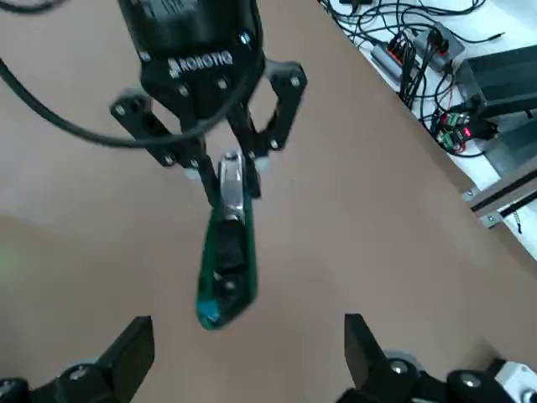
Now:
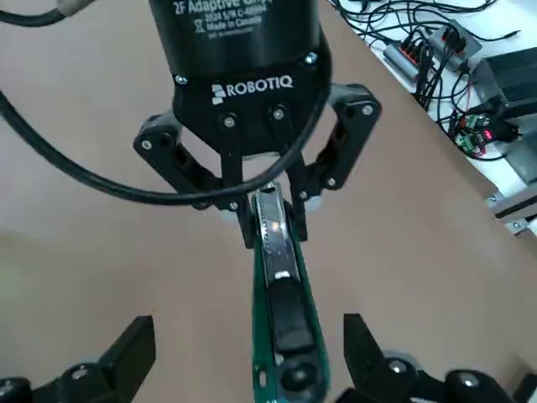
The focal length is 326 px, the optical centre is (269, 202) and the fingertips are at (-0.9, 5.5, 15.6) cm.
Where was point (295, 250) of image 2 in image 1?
[245, 203]
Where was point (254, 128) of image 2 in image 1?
[205, 97]
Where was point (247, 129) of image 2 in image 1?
[200, 98]
